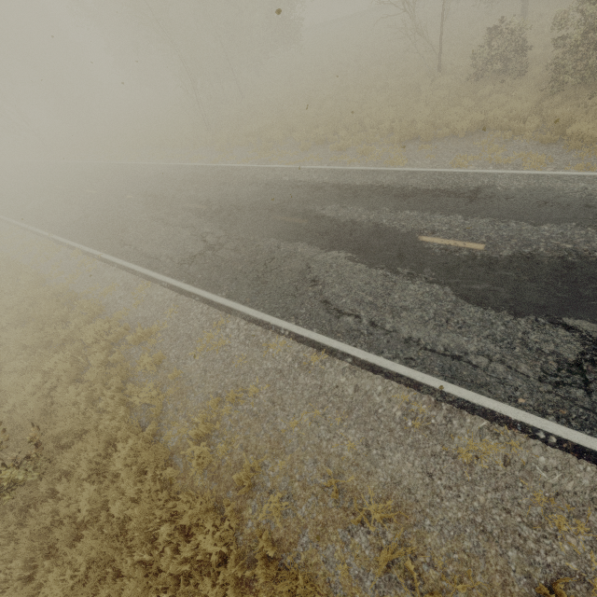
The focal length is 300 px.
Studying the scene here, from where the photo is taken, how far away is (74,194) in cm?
1842

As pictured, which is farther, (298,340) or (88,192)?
(88,192)

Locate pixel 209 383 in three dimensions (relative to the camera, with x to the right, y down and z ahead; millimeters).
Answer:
(-2034, 1949, 6816)

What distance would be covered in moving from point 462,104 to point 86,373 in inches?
640

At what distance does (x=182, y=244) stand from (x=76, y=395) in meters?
5.68

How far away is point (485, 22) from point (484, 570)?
27.6 metres

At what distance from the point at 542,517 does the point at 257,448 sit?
4317mm

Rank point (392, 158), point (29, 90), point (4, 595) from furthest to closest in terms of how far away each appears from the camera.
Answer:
point (29, 90) > point (392, 158) > point (4, 595)

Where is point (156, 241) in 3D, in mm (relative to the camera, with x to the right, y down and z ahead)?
(-5525, -2228, 11594)

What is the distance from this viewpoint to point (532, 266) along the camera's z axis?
20.5ft

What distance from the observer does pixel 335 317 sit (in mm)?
6855

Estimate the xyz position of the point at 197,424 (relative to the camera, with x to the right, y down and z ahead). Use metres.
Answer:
(-2.11, 2.63, 6.22)

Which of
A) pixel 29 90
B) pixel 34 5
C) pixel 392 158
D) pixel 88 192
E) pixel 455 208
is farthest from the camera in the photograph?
pixel 29 90

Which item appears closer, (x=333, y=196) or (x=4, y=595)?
(x=4, y=595)

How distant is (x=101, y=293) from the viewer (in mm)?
10477

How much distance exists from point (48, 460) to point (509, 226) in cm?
1149

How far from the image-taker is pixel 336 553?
4.30 m

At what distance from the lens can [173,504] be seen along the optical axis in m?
5.04

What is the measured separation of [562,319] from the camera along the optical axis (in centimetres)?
537

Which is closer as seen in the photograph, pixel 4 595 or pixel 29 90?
pixel 4 595

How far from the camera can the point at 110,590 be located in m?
4.72
